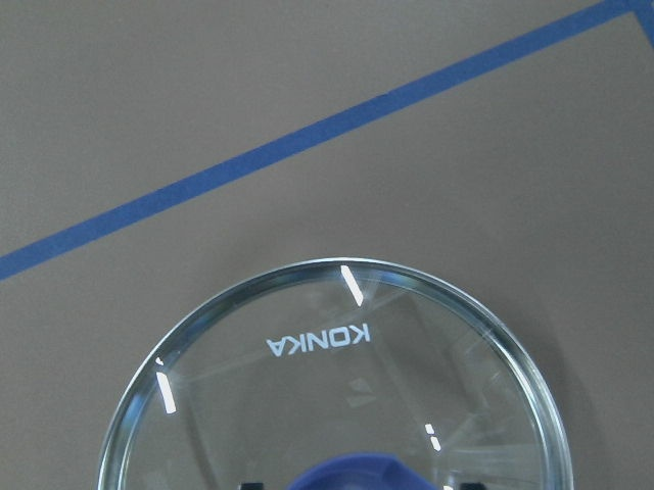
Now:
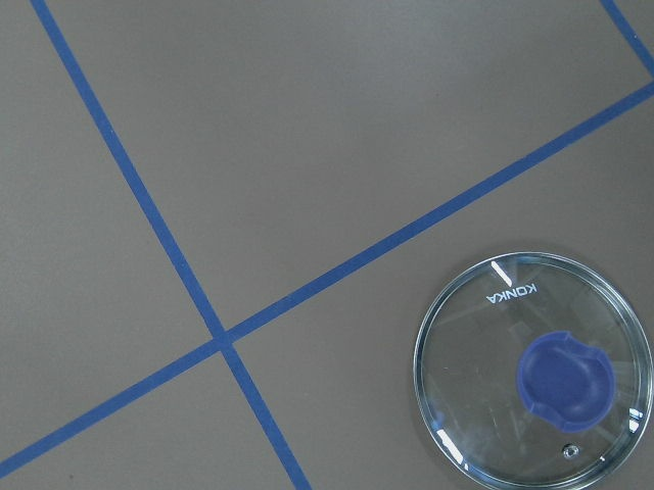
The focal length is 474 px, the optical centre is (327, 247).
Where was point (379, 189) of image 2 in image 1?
[137, 118]
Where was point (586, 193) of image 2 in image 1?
[480, 165]
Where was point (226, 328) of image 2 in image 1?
out of view
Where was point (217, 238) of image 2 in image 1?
out of view
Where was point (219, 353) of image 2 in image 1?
out of view
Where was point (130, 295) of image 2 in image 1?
out of view
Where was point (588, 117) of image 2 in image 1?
[505, 40]
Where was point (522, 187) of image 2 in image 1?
[375, 143]
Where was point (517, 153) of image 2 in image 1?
[376, 86]
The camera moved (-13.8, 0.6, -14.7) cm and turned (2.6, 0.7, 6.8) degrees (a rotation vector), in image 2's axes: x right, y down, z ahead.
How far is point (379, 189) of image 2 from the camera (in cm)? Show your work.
Same point in image 1: (137, 118)
Lens distortion: small
Without the rotation = (137, 118) rotated by (-2.6, -0.7, -6.8) degrees = (120, 164)
Parallax in x = 120 - 379 = -259 px
Pixels from centre = 120 - 327 = -207 px
Depth = (focal length * move right - pixels from centre * move ahead) / parallax = (474 * (-13.8) - (-207) * (-14.7)) / (-259) = (-6541.2 - 3042.9) / (-259) = -9584.1 / (-259) = 37.0 cm
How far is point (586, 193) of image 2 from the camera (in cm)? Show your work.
Same point in image 1: (480, 165)
Lens distortion: small
Without the rotation = (480, 165) rotated by (-2.6, -0.7, -6.8) degrees = (463, 170)
Parallax in x = 463 - 586 = -123 px
Pixels from centre = 463 - 327 = 136 px
Depth = (focal length * move right - pixels from centre * move ahead) / parallax = (474 * (-13.8) - 136 * (-14.7)) / (-123) = (-6541.2 - (-1999.2)) / (-123) = -4542 / (-123) = 36.9 cm
